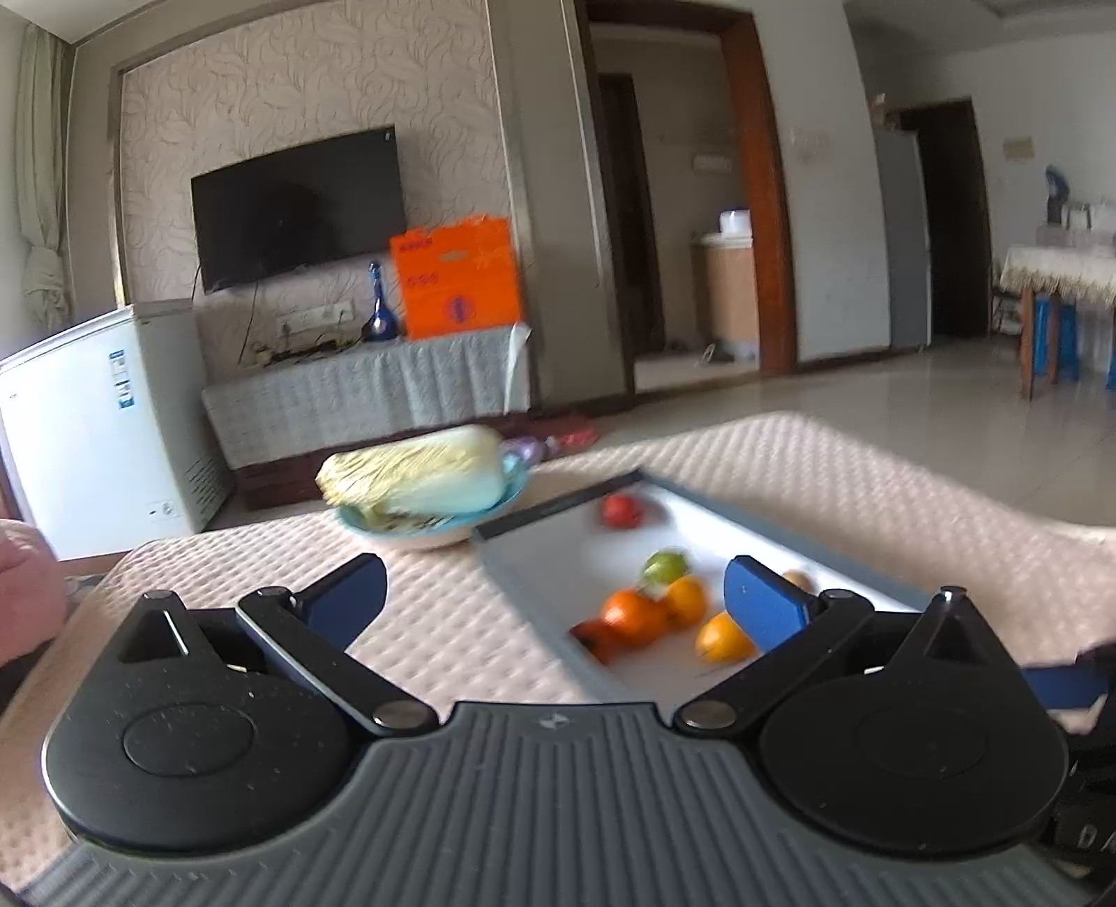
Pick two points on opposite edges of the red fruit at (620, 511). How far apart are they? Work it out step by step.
Real size ≈ 4.0 cm
Edge pixels: (599, 511), (644, 511)
Apparent size = 644 − 599 = 45 px
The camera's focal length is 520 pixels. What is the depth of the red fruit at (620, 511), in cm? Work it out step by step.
Depth = focal length × real size ÷ apparent size = 520 × 4.0 ÷ 45 = 46.2 cm
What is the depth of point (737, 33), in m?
2.057
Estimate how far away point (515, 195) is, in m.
2.023
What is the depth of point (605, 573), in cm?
39.6
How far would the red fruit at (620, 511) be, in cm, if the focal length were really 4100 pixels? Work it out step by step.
Depth = focal length × real size ÷ apparent size = 4100 × 4.0 ÷ 45 = 364.4 cm
